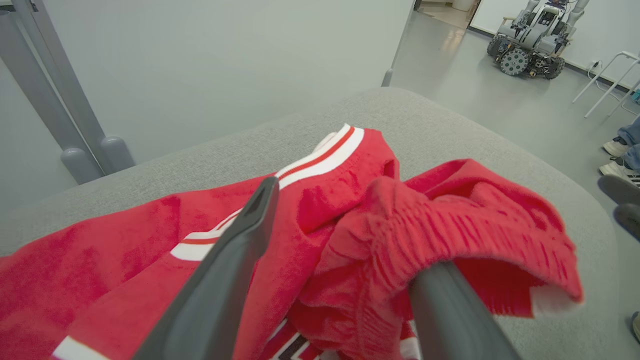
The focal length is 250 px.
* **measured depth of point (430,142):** 41.3 centimetres.
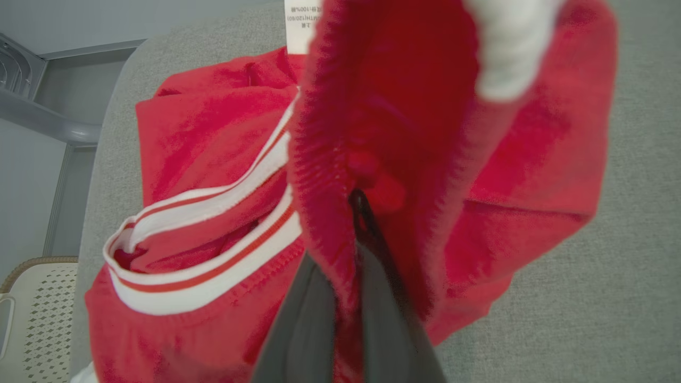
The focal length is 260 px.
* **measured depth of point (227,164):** 13.6 centimetres.
